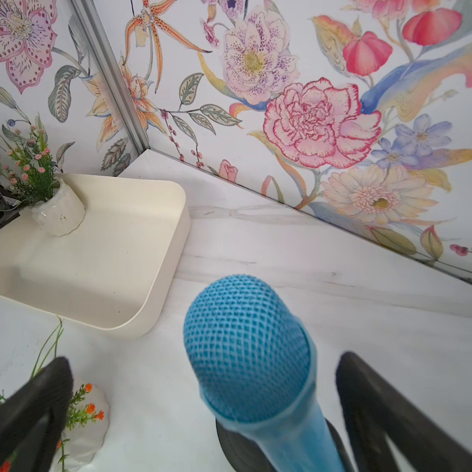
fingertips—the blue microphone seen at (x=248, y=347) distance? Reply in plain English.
Close to 22 mm.
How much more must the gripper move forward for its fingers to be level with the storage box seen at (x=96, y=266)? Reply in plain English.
The storage box seen at (x=96, y=266): 351 mm.
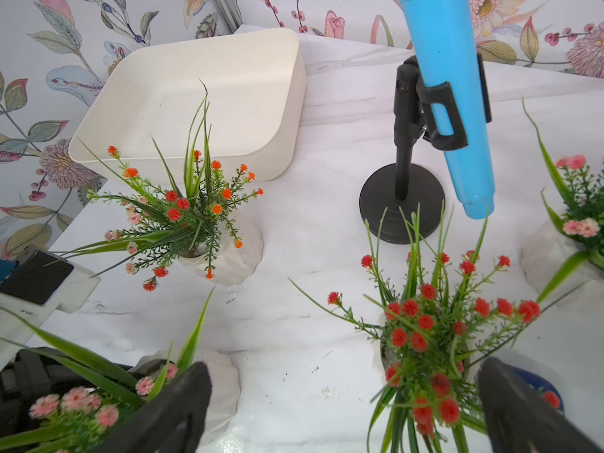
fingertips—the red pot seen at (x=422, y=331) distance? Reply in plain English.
Close to 77 mm.
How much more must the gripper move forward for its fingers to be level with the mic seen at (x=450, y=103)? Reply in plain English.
The mic seen at (x=450, y=103): 128 mm.
